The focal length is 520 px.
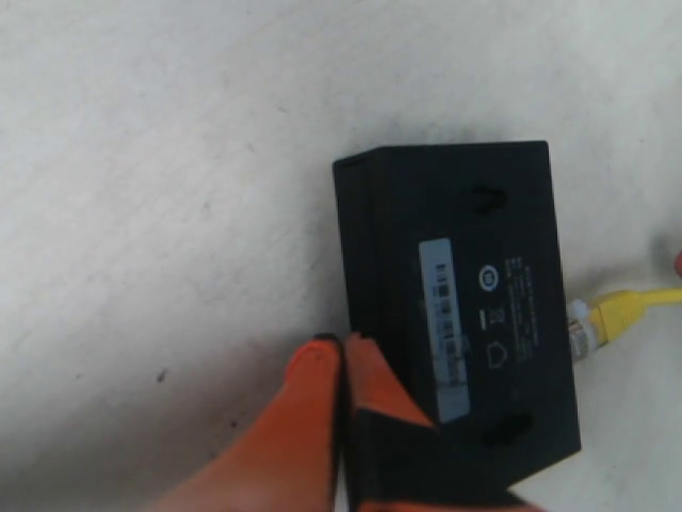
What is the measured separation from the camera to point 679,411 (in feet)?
0.715

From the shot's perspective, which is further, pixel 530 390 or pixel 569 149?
pixel 569 149

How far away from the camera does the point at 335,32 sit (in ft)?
0.450

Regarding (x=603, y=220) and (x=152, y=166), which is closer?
(x=152, y=166)

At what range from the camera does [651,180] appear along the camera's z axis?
21.4 centimetres

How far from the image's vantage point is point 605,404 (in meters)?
0.192

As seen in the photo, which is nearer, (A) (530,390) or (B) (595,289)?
(A) (530,390)

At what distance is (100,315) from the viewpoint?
10.5 centimetres

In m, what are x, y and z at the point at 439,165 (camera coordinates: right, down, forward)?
(0.023, -0.015, 0.121)

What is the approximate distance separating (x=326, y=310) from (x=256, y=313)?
0.019 metres

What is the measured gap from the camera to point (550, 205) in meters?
0.140

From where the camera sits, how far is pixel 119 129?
0.109 meters

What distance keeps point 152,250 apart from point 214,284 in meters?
0.015

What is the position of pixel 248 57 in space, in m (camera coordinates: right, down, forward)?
(-0.021, -0.041, 0.124)

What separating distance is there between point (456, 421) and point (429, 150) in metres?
0.061

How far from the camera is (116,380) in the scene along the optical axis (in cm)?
10.6

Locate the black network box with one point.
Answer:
(459, 308)

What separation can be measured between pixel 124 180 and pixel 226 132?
2.5 centimetres
